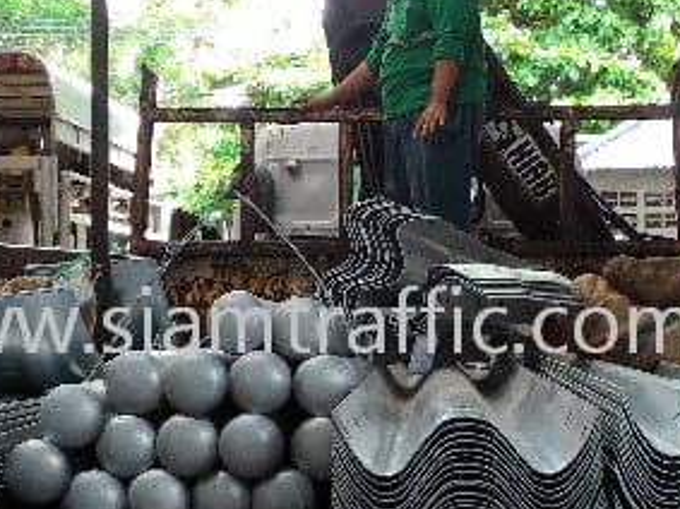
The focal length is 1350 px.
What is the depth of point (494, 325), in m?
2.685
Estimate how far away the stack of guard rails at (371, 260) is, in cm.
371.5
